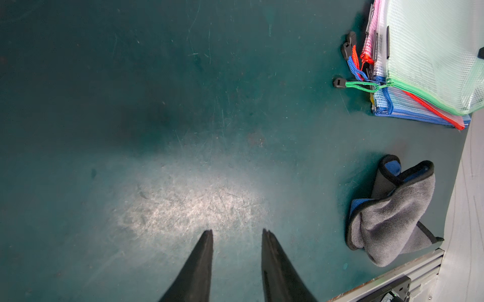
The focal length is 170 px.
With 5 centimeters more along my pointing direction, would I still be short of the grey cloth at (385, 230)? Yes.
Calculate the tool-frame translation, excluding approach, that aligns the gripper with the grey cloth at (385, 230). 22.5 centimeters to the right; 13.7 centimeters down.
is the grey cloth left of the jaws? No.
